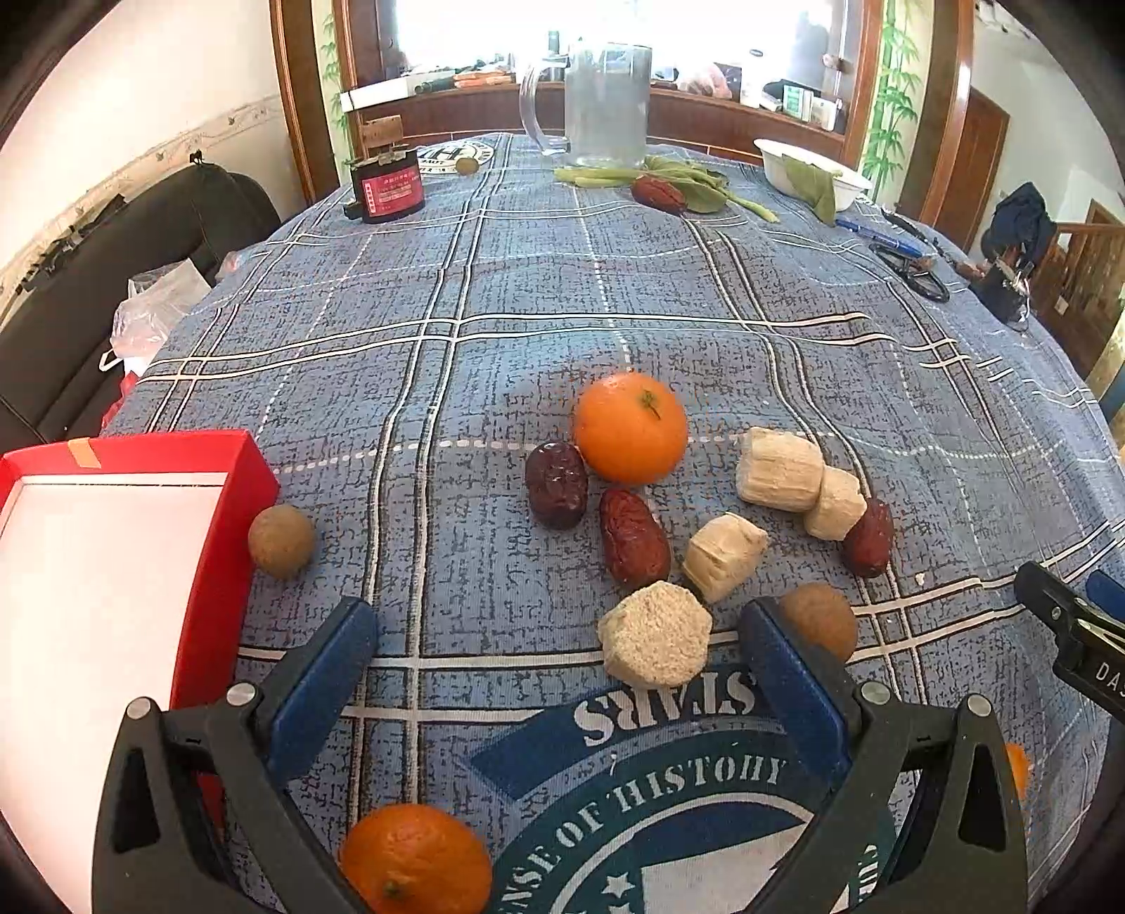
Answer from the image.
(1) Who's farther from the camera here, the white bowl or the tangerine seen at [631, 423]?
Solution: the white bowl
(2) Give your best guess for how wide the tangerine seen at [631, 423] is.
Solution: 0.029 m
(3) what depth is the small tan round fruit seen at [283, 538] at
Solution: 0.101 m
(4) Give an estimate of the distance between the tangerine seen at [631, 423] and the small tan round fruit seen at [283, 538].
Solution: 0.099 m
